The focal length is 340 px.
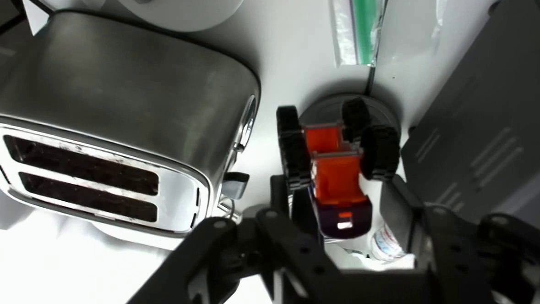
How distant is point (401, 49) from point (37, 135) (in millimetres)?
374

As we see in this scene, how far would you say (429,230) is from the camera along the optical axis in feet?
0.350

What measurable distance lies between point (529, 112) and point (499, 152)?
0.037 meters

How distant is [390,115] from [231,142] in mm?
210

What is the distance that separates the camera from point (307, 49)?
39.2 centimetres

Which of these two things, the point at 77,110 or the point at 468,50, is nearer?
the point at 77,110

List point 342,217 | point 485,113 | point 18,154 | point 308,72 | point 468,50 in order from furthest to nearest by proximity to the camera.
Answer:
point 308,72 > point 468,50 > point 18,154 > point 485,113 > point 342,217

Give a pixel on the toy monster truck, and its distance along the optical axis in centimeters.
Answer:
(338,179), 15.6 centimeters

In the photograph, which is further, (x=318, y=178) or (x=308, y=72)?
(x=308, y=72)

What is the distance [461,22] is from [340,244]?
465 millimetres

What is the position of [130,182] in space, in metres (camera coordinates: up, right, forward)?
(-0.031, -0.138, 0.334)

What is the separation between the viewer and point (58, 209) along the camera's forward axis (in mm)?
368

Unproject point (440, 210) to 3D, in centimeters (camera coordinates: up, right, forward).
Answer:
(-2.2, 6.3, 12.4)

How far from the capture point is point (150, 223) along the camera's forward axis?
366 millimetres

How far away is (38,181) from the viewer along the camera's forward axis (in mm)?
355

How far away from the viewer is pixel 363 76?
1.335 feet

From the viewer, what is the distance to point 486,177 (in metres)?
0.276

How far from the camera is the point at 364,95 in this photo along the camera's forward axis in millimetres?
414
